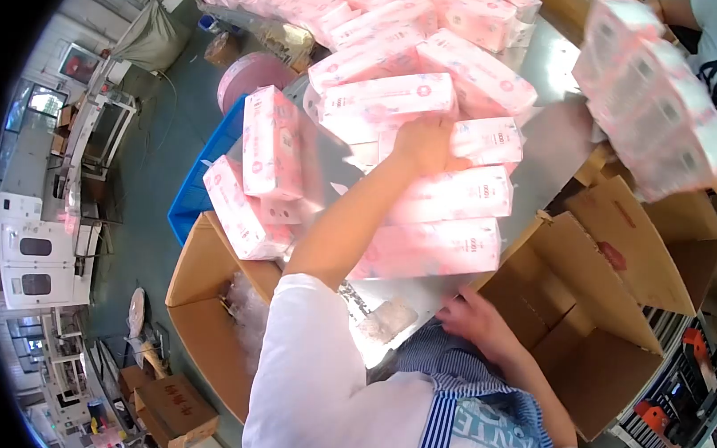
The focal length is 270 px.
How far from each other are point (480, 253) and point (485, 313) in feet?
0.31

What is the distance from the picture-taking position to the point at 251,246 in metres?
0.52

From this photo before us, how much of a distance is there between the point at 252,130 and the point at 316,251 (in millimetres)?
396

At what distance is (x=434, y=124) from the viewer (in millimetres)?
408

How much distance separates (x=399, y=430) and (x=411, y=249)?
0.28 metres

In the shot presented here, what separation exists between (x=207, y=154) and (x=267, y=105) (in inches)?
34.15

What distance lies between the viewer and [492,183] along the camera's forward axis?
0.40m

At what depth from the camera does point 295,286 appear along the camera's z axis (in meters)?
0.27

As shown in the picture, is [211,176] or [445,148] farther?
[211,176]

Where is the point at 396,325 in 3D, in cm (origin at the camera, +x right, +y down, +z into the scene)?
(7.6, 21.3, 54.4)

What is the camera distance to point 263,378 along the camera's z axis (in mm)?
190

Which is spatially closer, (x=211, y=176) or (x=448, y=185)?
(x=448, y=185)

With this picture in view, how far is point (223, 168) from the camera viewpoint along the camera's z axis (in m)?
0.56

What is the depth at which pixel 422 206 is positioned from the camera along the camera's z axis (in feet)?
1.41

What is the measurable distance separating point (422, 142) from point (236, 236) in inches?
15.98

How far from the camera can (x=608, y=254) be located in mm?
498

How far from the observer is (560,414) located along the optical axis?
236 mm

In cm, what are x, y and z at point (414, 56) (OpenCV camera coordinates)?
(10.4, -36.6, 50.4)

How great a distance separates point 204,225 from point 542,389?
2.532 ft

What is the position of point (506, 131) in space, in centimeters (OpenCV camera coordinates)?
(24.6, -16.5, 40.0)
